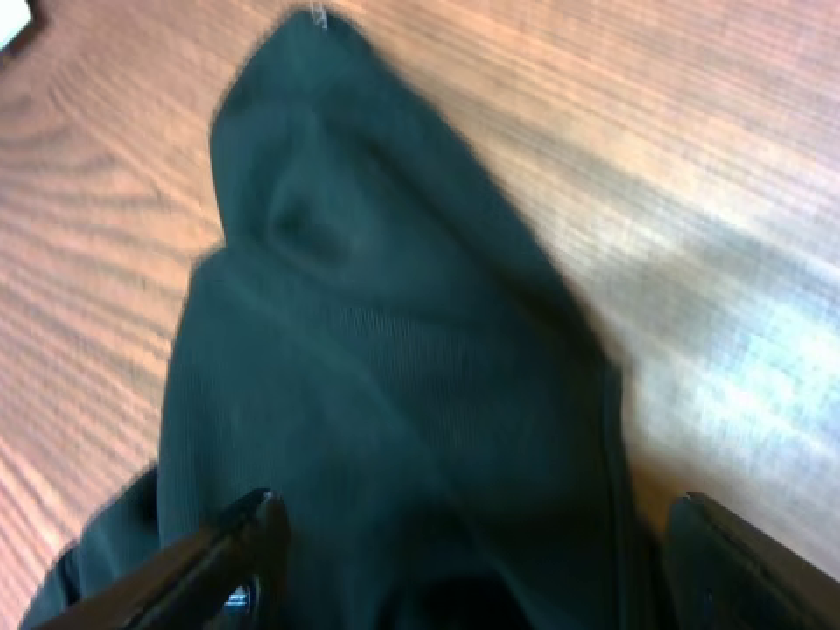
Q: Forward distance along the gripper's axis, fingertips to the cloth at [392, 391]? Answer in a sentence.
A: Ignoring sideways offset, the cloth is ahead of the fingertips along the gripper's pointing direction by 46 millimetres.
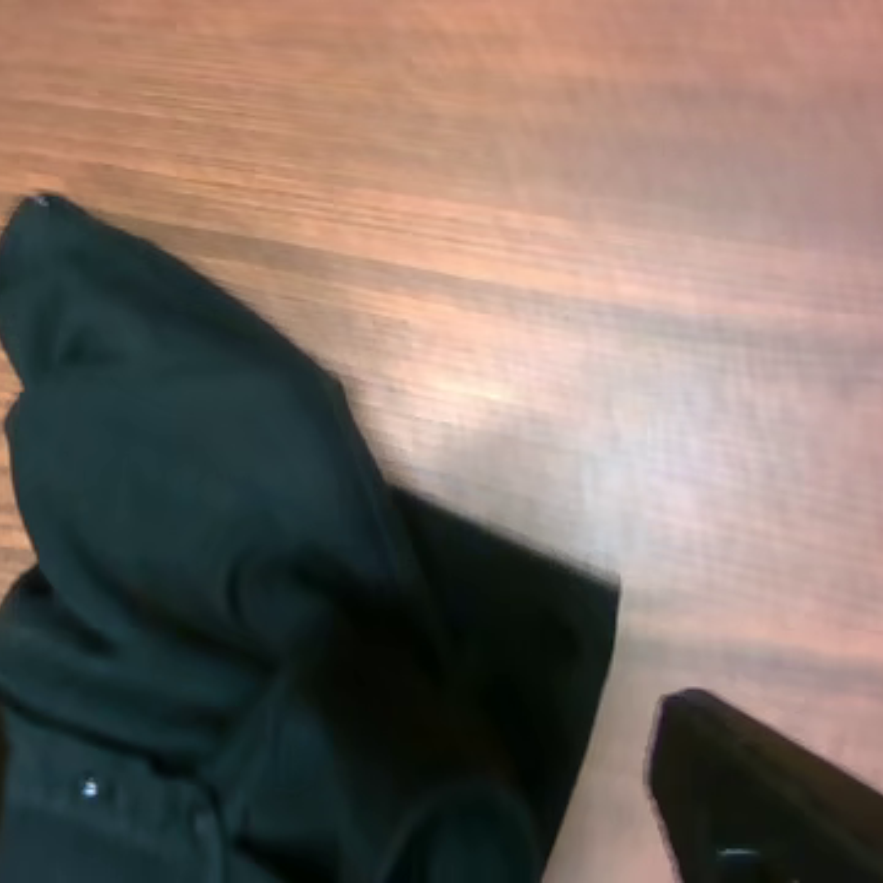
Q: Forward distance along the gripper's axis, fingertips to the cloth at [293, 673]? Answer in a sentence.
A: Ignoring sideways offset, the cloth at [293, 673] is ahead of the fingertips along the gripper's pointing direction by 118 millimetres.
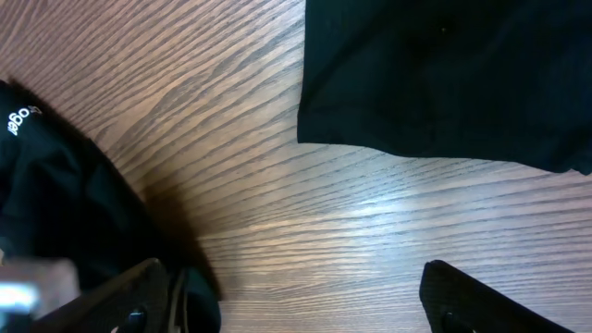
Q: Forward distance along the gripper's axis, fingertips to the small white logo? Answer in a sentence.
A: Ignoring sideways offset, the small white logo is ahead of the fingertips along the gripper's pointing direction by 145 millimetres.
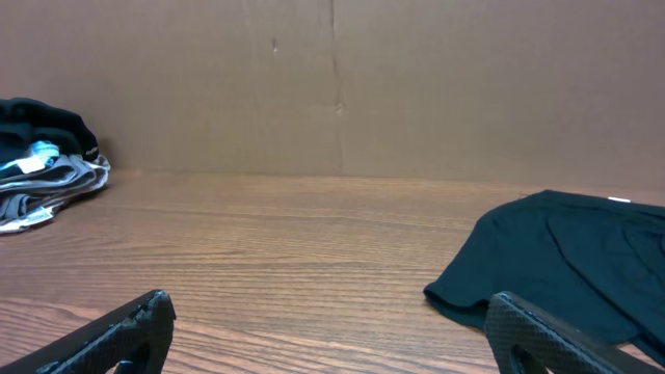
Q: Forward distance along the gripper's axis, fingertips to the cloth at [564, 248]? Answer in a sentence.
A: Ignoring sideways offset, the cloth at [564, 248] is ahead of the fingertips along the gripper's pointing direction by 262 millimetres.
